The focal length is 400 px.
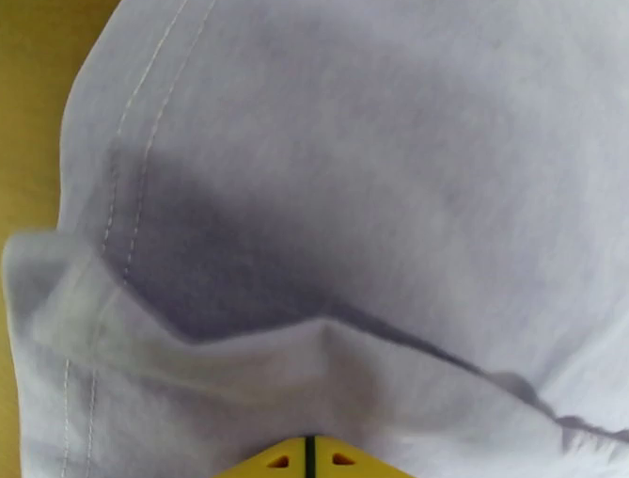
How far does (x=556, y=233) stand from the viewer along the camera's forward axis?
0.282 ft

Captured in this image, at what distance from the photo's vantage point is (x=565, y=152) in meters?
0.083

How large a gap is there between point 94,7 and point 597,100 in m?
0.130

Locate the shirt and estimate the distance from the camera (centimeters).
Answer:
(381,145), 7.9 centimeters

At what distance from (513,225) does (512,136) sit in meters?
0.021

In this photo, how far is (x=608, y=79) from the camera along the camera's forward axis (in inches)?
3.15

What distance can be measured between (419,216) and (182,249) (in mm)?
50

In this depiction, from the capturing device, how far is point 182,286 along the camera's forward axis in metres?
0.081

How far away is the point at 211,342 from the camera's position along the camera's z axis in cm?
8.1

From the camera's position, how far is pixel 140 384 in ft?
0.260

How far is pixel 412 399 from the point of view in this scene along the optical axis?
0.086m

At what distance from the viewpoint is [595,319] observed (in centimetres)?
9.2

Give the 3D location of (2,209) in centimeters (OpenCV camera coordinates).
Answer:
(-7.8, -0.8, 7.4)

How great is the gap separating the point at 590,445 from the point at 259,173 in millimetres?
141

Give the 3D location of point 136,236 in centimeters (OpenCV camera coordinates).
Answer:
(-3.8, -0.1, 7.8)
